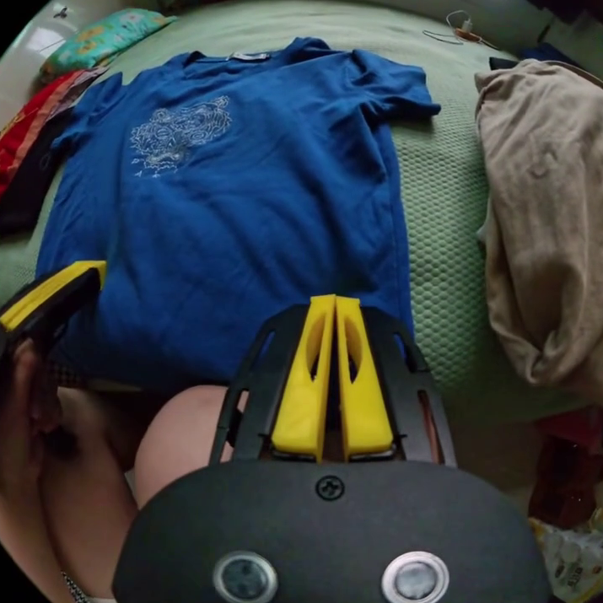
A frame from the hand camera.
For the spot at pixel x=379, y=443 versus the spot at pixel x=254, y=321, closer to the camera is the spot at pixel x=379, y=443.
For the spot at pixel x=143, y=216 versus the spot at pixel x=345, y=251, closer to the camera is the spot at pixel x=345, y=251.
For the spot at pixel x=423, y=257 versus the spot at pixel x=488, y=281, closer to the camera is the spot at pixel x=488, y=281.
